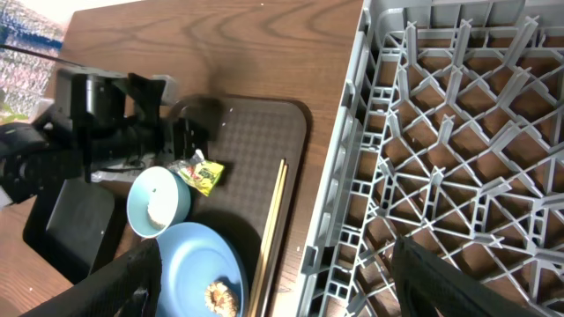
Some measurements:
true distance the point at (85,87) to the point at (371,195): 0.362 m.
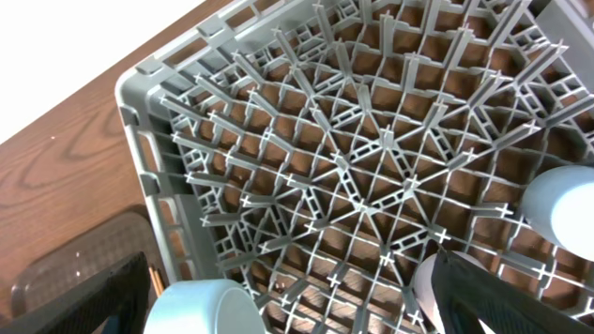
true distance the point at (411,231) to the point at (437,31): 0.238 m.
